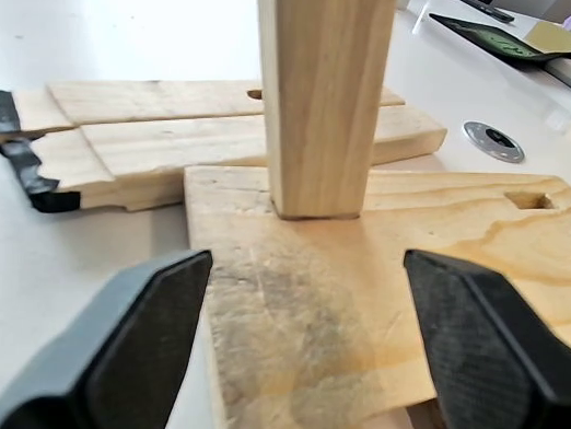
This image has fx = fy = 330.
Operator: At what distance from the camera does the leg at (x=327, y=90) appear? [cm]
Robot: Around 10.6 cm.
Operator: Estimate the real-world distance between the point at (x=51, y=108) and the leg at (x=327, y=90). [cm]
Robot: roughly 12.2 cm
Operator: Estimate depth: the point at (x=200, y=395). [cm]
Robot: That's 10.0 cm.
